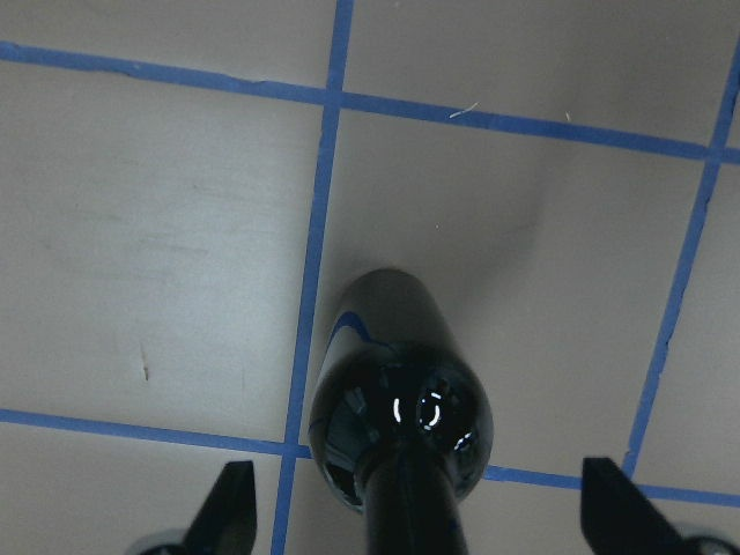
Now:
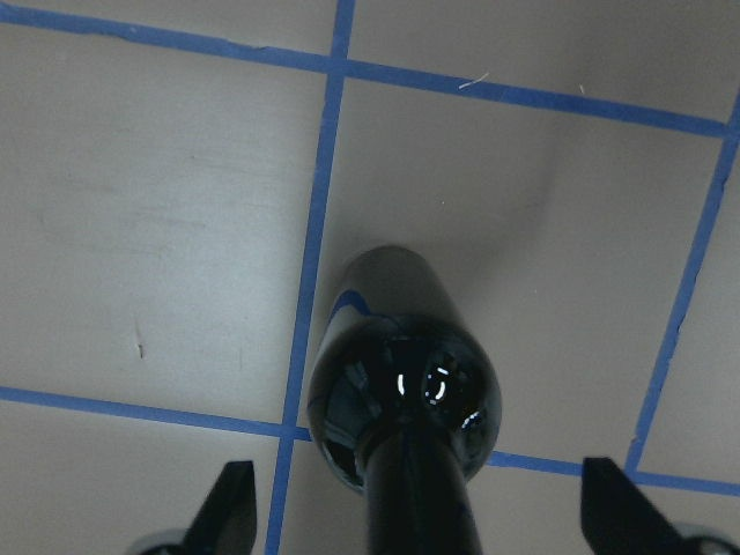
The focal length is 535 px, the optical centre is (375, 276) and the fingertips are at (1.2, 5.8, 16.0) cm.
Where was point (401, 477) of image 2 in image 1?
[399, 500]
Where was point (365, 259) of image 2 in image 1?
[363, 283]
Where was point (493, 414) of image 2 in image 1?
[485, 435]
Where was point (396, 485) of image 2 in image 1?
[393, 507]
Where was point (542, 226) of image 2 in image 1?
[533, 246]
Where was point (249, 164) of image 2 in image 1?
[249, 192]
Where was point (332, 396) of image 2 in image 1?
[332, 420]
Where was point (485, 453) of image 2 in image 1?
[479, 472]
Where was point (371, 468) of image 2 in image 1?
[370, 490]
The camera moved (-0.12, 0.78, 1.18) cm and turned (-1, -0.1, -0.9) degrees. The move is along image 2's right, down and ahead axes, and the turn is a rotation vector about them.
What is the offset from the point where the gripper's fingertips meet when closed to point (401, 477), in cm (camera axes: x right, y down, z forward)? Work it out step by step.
Match in image 1: (399, 500)
Lens distortion: small
Without the rotation = (399, 500) rotated by (1, 0.1, 0.9) degrees = (396, 489)
Disparity in y = 489 - 477 = 12 px
Pixels from centre = 489 - 276 = 213 px
Depth = (focal length * move down - pixels from centre * move ahead) / disparity = (535 * 0.78 - 213 * 1.18) / 12 = (417.3 - 251.34) / 12 = 165.96 / 12 = 13.8 cm
Right of the camera = (x - centre x) * depth / focal length = (401 - 375) * 13.8 / 535 = 0.7 cm
Down from the camera = (y - centre y) * depth / focal length = (477 - 276) * 13.8 / 535 = 5.2 cm
From the fingertips = (right, down, depth) - fingertips = (0.7, 5.2, 13.8) - (1.2, 5.8, 16.0) = (-0.5, -0.6, -2.2) cm
Would closing now pinch that exact spot? yes
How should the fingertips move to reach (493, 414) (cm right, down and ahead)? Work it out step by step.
Match in image 1: (485, 435)
Lens distortion: small
Without the rotation = (485, 435) rotated by (1, 0.1, 0.9) degrees = (483, 427)
Disparity in y = 427 - 414 = 13 px
Pixels from centre = 427 - 276 = 151 px
Depth = (focal length * move down - pixels from centre * move ahead) / disparity = (535 * 0.78 - 151 * 1.18) / 13 = (417.3 - 178.18) / 13 = 239.12 / 13 = 18.4 cm
Right of the camera = (x - centre x) * depth / focal length = (493 - 375) * 18.4 / 535 = 4.1 cm
Down from the camera = (y - centre y) * depth / focal length = (414 - 276) * 18.4 / 535 = 4.7 cm
From the fingertips = (right, down, depth) - fingertips = (4.1, 4.7, 18.4) - (1.2, 5.8, 16.0) = (2.9, -1.1, 2.4) cm
Would closing now pinch that exact spot? no
